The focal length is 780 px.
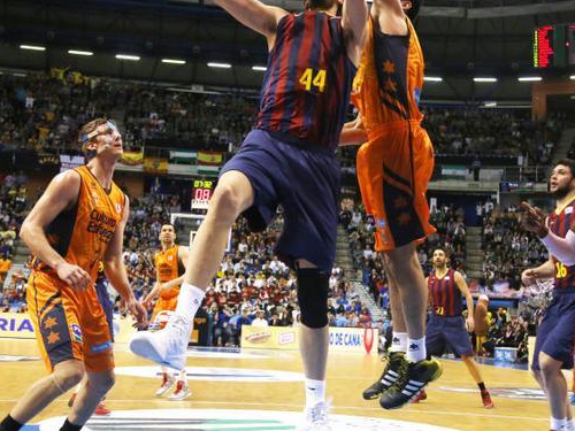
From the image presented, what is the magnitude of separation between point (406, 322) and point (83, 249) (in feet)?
8.45

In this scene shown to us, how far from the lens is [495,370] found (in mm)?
19124

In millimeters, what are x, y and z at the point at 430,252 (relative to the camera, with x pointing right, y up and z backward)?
(6013, -1543, -32478)

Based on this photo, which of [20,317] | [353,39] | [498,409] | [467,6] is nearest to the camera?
[353,39]

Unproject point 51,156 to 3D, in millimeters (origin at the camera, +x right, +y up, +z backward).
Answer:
(-10498, 2622, -35205)

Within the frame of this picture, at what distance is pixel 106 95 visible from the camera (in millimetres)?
39897

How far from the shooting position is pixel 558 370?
6613 millimetres

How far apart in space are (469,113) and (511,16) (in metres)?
6.66

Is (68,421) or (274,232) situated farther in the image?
(274,232)

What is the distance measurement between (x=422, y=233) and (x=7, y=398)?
6729mm

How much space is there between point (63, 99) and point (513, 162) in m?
22.4

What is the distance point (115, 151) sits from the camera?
6288 mm

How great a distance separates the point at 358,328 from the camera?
24866 mm

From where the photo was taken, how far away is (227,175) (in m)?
3.72

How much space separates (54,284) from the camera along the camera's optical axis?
5.66 metres

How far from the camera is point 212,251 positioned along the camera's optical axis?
3.64 m

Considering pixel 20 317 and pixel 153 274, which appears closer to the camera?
pixel 20 317

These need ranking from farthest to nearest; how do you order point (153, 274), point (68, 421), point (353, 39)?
point (153, 274), point (68, 421), point (353, 39)

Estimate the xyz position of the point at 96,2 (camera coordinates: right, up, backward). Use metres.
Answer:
(-8.78, 9.79, -36.05)

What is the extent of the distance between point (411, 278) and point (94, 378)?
8.13ft

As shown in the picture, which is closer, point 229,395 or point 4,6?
point 229,395

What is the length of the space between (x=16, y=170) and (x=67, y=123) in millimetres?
3251

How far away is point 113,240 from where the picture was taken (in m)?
6.24
